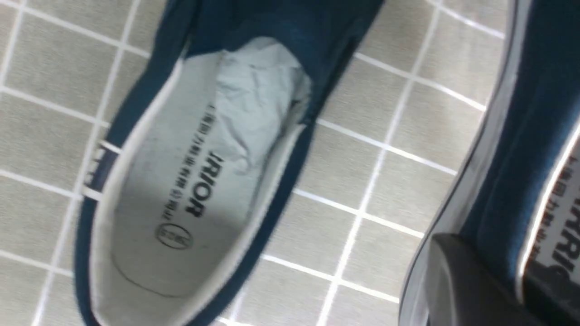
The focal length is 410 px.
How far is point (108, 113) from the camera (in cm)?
20.3
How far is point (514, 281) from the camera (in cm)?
8.6
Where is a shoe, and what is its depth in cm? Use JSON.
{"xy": [202, 151], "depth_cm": 20.2}
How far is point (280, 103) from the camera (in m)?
0.193
